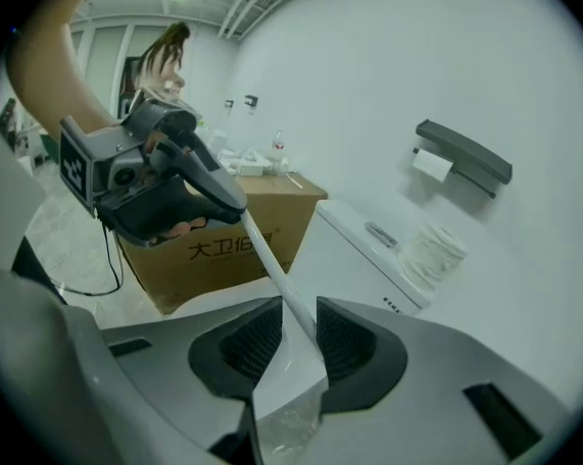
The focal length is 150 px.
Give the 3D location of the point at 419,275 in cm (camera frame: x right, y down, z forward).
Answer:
(22.5, 8.0, 21.9)

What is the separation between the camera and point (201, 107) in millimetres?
2102

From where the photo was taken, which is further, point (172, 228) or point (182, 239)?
point (182, 239)

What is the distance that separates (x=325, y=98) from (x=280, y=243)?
2.550 feet

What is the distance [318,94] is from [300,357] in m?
1.111

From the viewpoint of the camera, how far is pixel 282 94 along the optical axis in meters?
0.885

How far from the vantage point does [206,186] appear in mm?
116

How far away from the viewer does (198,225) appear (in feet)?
0.450

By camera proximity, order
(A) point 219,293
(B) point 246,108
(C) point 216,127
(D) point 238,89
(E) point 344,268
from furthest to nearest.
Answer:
1. (C) point 216,127
2. (D) point 238,89
3. (B) point 246,108
4. (A) point 219,293
5. (E) point 344,268

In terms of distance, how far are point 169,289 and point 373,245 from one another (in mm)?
755

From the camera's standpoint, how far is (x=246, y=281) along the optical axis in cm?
79.3

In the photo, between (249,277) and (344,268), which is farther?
(249,277)

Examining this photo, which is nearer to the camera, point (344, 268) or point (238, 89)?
point (344, 268)

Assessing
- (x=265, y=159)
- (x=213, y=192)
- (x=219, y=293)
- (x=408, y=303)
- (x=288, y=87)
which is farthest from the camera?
(x=288, y=87)

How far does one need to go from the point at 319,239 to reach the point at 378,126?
48.2 cm

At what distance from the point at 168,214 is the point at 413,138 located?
2.080 feet

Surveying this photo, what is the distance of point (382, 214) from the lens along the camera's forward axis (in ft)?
1.681

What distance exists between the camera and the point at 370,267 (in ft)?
0.971

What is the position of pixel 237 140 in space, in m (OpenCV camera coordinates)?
(-0.686, -1.139, 1.684)

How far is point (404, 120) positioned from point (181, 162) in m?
0.628

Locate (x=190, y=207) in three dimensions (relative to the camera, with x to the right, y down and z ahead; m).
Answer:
(-0.096, -0.023, 0.131)

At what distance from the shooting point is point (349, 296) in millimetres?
343

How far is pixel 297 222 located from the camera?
72.1cm
